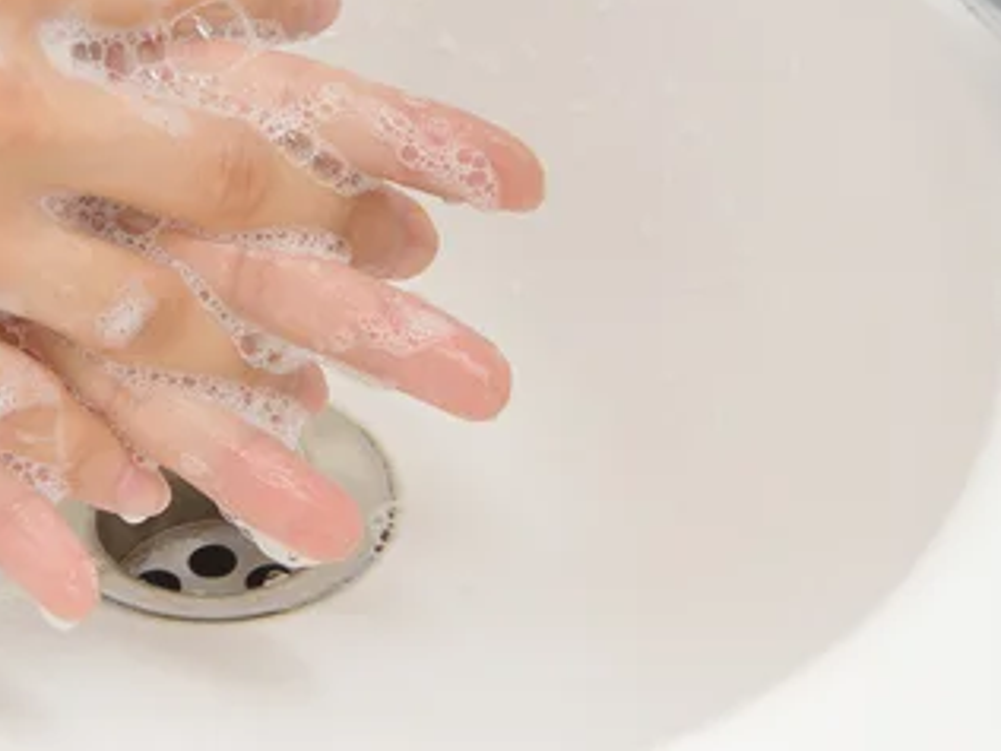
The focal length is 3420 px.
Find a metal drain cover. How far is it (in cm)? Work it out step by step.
Pixel: (226, 552)
Edges: (99, 584), (394, 492)
Size in the image = √((394 − 99)² + (584 − 492)²) = 309 px
Physical size ≈ 6.0 cm
Depth = focal length × physical size / size in the image = 3420 × 6.0 / 309 = 66.4 cm
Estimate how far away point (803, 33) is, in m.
0.61
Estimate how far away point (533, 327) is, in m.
0.68
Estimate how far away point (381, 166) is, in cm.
62.8
